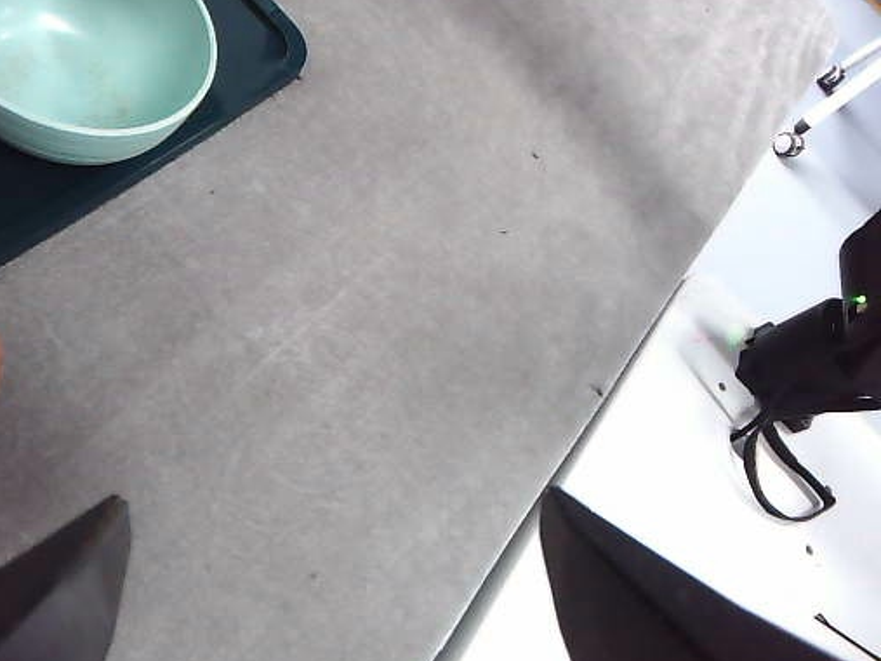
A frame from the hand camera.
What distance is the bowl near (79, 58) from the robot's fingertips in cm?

33.9 cm

